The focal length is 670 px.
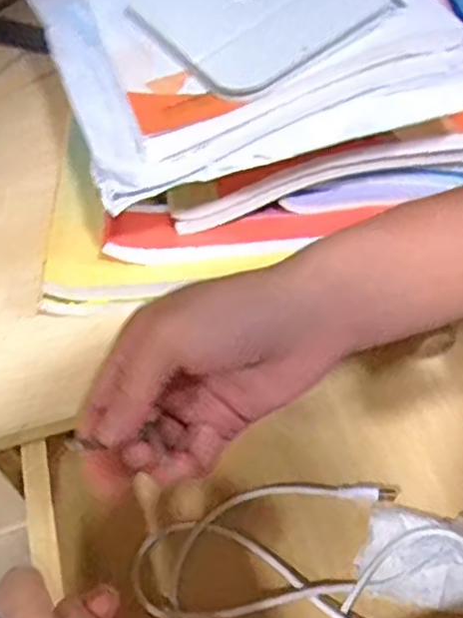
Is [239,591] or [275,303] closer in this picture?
[275,303]

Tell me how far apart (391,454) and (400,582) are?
0.300 ft

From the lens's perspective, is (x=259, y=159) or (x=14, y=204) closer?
(x=259, y=159)

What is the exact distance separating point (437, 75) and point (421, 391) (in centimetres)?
26.0

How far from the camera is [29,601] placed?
0.975 ft

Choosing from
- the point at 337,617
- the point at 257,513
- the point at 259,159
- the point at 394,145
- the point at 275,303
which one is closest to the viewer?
the point at 275,303

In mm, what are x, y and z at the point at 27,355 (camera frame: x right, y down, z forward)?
(-122, 28, 405)

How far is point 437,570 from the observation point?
45.0 cm

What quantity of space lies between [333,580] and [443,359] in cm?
18.8

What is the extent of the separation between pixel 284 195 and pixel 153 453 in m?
0.181

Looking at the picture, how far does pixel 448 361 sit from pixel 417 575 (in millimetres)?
163

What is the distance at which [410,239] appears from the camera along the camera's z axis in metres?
0.301

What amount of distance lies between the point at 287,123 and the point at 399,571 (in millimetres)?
296

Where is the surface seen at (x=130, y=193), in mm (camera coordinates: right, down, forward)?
(-52, -59, 342)

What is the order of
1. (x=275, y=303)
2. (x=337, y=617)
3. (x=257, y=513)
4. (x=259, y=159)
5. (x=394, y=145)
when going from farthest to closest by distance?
(x=257, y=513) > (x=337, y=617) > (x=394, y=145) > (x=259, y=159) > (x=275, y=303)

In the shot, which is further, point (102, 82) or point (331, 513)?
point (331, 513)

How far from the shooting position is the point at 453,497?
485 millimetres

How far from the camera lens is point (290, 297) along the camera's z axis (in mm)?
284

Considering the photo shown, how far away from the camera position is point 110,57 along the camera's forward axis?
1.355ft

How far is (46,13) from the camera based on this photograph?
47.1 centimetres

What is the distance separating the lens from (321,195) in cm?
40.9

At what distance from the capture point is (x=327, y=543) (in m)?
0.467

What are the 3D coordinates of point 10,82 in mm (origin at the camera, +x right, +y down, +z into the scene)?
(-191, -196, 578)
